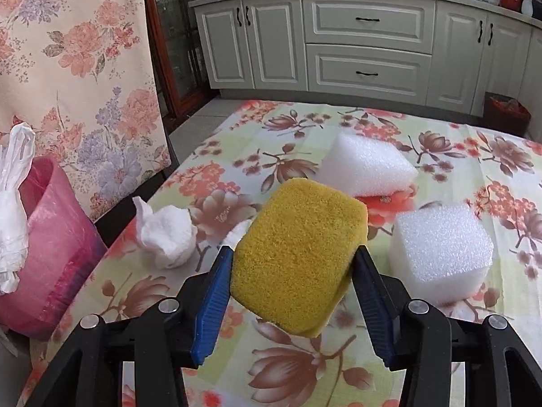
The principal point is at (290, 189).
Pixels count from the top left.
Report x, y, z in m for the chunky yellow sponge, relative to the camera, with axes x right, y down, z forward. [-0.001, 0.036, 0.106]
